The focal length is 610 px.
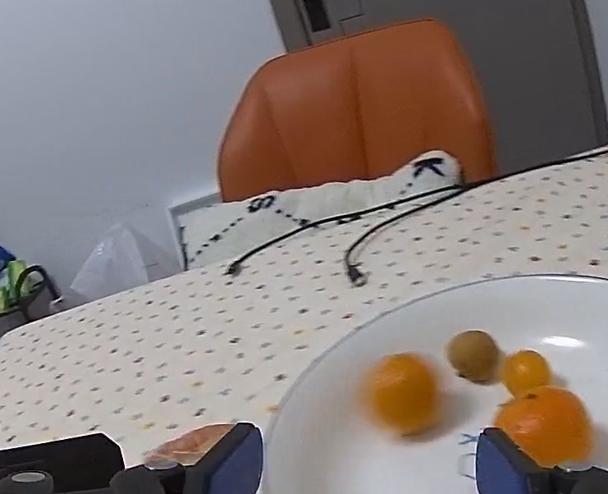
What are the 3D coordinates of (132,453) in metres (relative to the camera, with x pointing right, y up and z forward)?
(-0.111, -0.128, 0.363)

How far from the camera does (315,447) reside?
27.8 cm

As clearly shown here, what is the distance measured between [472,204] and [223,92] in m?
1.357

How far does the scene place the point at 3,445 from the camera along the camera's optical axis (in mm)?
424

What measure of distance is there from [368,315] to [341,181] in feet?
2.050

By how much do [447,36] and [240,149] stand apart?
15.39 inches

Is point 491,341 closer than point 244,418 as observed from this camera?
Yes

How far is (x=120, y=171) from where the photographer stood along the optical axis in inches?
74.03

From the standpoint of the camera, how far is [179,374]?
0.438 m

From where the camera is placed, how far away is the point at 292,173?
1048 mm

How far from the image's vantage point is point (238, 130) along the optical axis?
3.438 feet

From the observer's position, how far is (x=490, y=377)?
30.2cm

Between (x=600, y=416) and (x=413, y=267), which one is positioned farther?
(x=413, y=267)

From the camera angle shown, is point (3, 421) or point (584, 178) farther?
point (584, 178)

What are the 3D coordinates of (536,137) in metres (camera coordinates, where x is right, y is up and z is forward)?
(0.705, 0.346, 1.771)

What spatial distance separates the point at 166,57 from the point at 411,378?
166.2cm

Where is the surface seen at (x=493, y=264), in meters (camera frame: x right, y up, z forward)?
(0.139, -0.012, 0.436)

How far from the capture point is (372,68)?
97.4 centimetres

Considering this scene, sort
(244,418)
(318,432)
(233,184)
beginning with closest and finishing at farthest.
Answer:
(318,432)
(244,418)
(233,184)

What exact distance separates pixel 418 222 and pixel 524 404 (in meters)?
0.339

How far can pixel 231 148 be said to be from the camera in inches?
41.13

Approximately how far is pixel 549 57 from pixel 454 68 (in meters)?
1.011

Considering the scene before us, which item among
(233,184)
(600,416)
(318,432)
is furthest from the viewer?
(233,184)
